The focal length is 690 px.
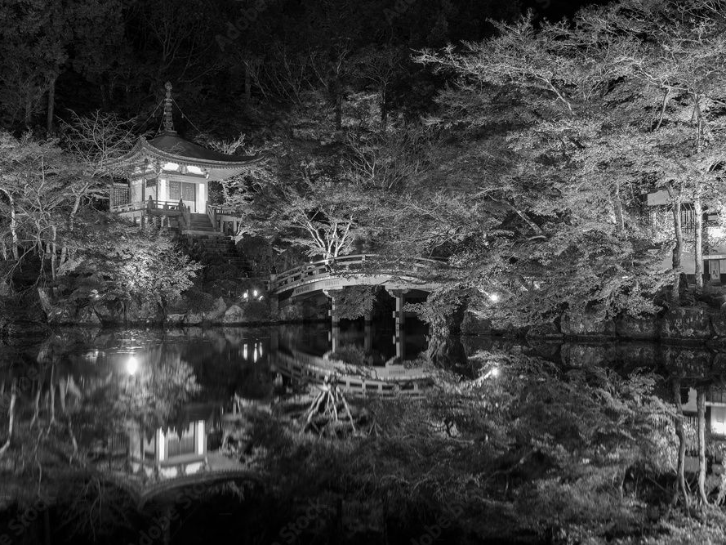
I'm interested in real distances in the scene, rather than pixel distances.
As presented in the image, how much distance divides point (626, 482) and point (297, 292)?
1791cm

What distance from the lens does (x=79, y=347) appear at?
49.9 ft

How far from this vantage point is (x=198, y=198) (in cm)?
2621

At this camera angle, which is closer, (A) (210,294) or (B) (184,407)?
(B) (184,407)

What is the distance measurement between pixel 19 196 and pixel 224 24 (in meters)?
15.5

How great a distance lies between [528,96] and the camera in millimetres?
15746

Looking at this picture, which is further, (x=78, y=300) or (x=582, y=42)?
(x=78, y=300)

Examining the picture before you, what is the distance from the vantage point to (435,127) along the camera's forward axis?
23223 millimetres

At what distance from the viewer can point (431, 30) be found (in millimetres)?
27811

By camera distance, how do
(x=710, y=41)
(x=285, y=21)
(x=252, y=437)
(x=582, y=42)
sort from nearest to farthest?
(x=252, y=437), (x=710, y=41), (x=582, y=42), (x=285, y=21)

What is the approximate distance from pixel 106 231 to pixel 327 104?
1010 centimetres

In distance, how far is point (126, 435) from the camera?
24.4 feet

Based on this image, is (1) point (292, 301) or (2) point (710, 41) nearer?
(2) point (710, 41)

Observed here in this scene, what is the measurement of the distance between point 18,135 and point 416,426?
25728 mm

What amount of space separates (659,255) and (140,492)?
12935 millimetres

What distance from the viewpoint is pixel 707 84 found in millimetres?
13710

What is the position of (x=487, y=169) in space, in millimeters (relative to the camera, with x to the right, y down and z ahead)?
(2977, -2454, 16453)

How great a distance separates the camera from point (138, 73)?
1235 inches

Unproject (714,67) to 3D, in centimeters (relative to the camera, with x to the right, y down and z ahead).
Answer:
(684, -400, 1355)

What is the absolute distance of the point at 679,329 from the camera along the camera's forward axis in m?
15.6

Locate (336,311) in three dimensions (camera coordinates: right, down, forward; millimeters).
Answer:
(-893, 1335, 23360)

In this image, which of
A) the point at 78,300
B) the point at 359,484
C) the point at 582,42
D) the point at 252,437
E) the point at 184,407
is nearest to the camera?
the point at 359,484

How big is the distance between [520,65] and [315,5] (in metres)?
20.3
